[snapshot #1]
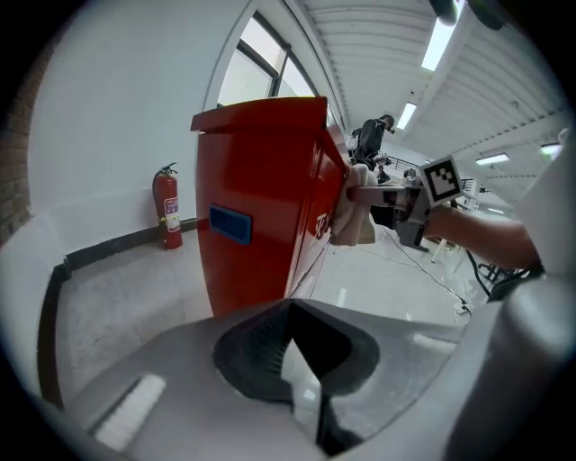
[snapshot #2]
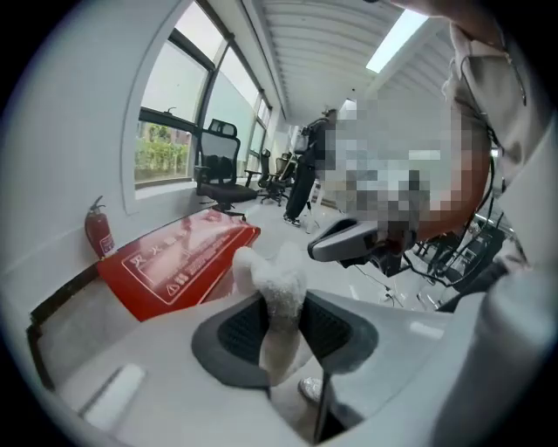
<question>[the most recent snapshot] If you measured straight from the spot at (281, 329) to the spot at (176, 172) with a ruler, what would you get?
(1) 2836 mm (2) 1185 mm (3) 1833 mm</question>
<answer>3</answer>
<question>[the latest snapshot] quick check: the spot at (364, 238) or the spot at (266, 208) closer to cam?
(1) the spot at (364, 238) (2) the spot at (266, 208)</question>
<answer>1</answer>
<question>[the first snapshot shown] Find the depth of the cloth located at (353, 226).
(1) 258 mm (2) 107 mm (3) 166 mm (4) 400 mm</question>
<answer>1</answer>
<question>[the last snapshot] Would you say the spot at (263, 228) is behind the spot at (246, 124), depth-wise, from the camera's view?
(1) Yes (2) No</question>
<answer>2</answer>
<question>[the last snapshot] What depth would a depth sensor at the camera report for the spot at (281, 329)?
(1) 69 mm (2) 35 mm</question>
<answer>1</answer>
